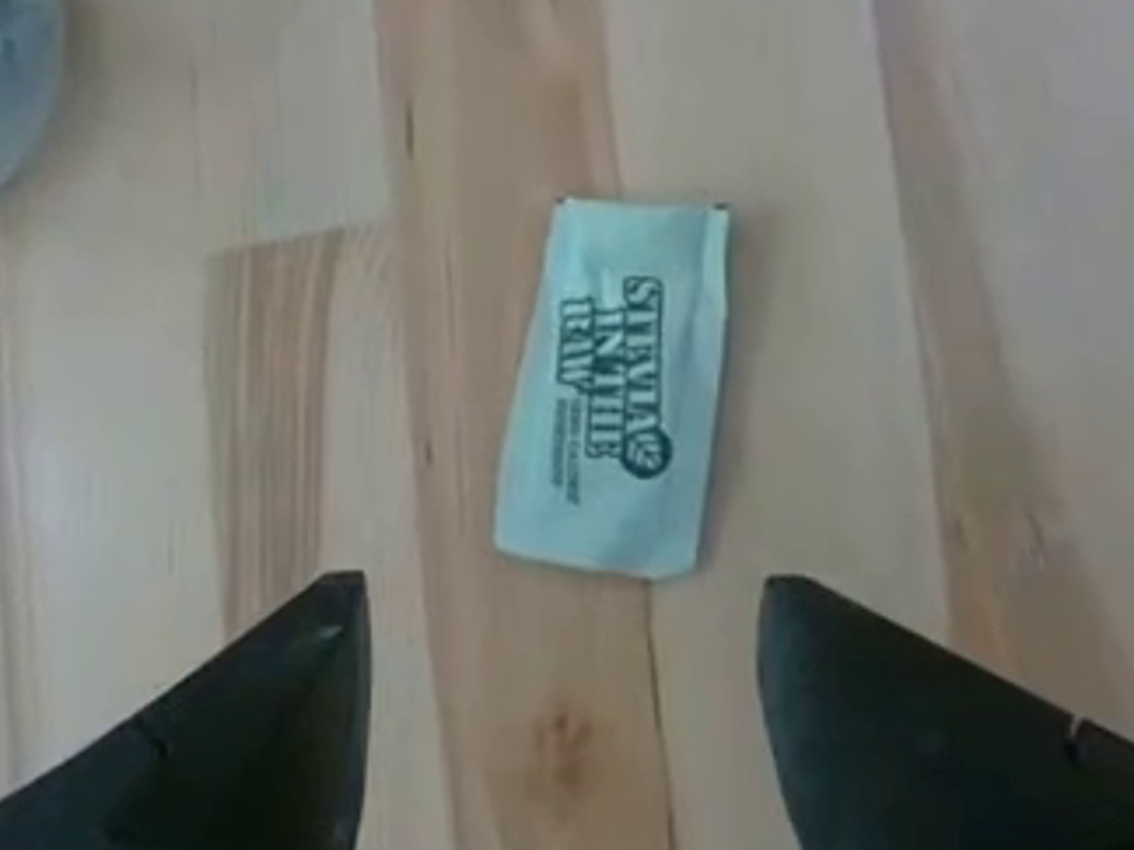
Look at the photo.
To grasp the small green-and-white paper sweetener packet at (614, 414), the gripper must open about thirty-three millimetres.
Physically, the small green-and-white paper sweetener packet at (614, 414) is about sixty-one millimetres in length.
The distance between the lens and the small green-and-white paper sweetener packet at (614, 414) is one hundred ninety millimetres.
